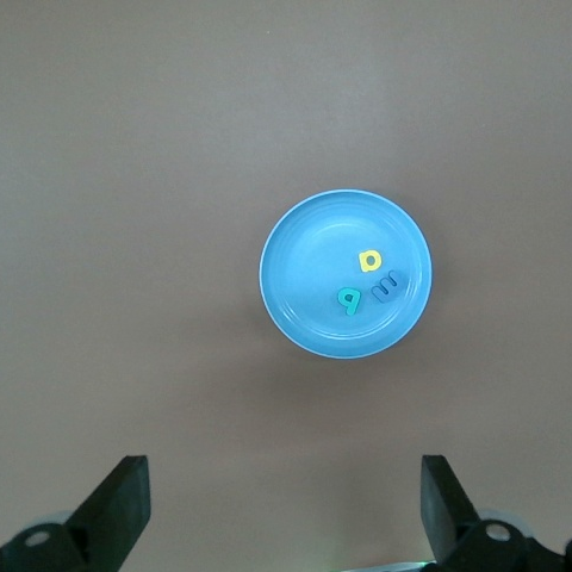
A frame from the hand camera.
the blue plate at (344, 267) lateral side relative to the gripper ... Right.
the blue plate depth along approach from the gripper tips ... 38.5 cm.
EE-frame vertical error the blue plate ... Up 5.6 cm.
